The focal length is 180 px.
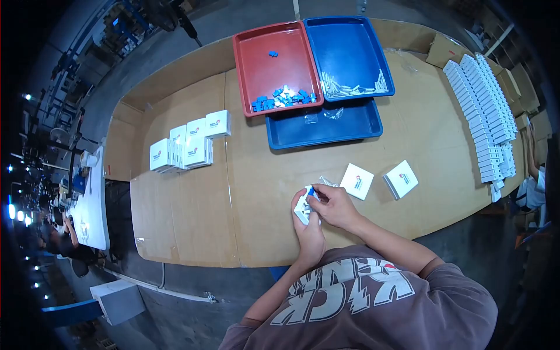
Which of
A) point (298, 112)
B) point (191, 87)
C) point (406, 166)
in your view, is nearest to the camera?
point (406, 166)

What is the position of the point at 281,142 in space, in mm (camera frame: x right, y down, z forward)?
(-12, -113, 542)

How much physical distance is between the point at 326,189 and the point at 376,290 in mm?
244

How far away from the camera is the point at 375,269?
0.953ft

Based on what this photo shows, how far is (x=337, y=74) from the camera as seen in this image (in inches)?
18.96

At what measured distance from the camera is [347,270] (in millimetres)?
308

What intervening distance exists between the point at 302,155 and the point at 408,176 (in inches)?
13.39

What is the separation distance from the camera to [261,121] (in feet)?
1.900

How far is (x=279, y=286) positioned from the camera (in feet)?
1.244

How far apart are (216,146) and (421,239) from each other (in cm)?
77.9

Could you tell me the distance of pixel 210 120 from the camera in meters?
0.562

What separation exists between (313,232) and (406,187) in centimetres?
31.7

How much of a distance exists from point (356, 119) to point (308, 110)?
0.158 metres

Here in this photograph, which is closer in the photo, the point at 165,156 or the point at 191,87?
the point at 165,156

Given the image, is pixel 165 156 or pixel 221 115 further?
pixel 221 115

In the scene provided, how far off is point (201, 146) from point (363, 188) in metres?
0.524

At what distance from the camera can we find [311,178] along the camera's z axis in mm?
528

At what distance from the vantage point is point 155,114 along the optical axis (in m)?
0.648

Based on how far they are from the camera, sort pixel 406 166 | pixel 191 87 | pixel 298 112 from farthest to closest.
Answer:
pixel 191 87 > pixel 298 112 > pixel 406 166

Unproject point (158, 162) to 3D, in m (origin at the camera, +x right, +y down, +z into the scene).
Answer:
(-0.393, -0.055, 0.457)

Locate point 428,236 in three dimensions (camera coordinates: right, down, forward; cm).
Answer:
(49.2, 19.4, 44.4)

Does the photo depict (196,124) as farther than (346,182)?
Yes

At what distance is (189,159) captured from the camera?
0.534m
